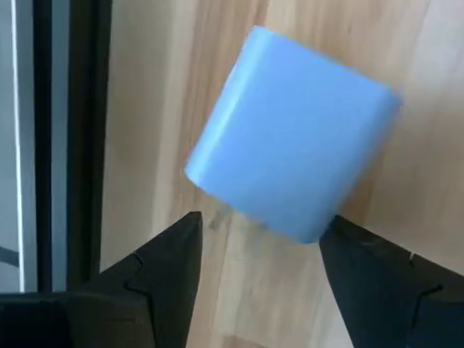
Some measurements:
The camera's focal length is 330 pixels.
Input: what correction lines the end effector up with the black frame rails at x=85, y=126? horizontal and vertical
1: 2.5 inches to the right and 1.2 inches down 2: 2.5 inches to the left and 1.2 inches up 3: 2.5 inches to the right and 1.2 inches up 4: 2.5 inches to the left and 1.2 inches down
Output: 2: 2.5 inches to the left and 1.2 inches up
Input: How far must I push the gripper forward so the fingertips line up with the black frame rails at x=85, y=126? In inches, please.
Output: 0.7 inches.
